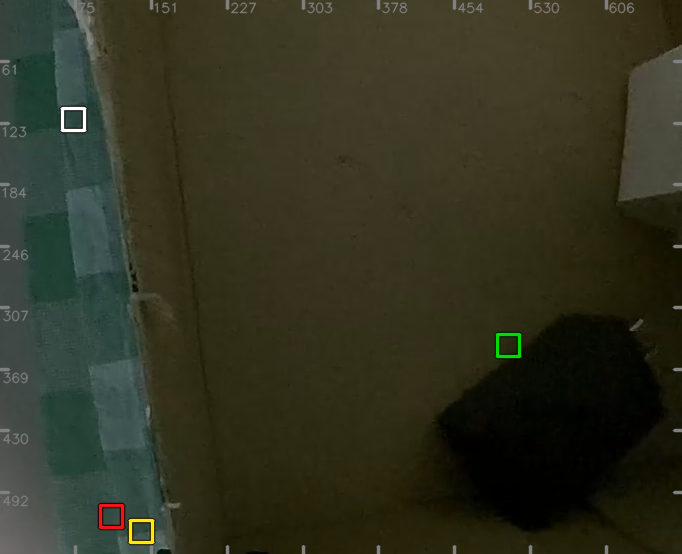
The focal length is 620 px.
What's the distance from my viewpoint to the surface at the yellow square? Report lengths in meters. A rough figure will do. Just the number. 0.19
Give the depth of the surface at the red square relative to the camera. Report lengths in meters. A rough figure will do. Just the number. 0.19
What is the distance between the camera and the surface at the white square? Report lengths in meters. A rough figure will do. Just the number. 0.19
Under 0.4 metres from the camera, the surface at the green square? yes
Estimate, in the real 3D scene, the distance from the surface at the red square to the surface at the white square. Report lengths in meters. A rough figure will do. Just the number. 0.14
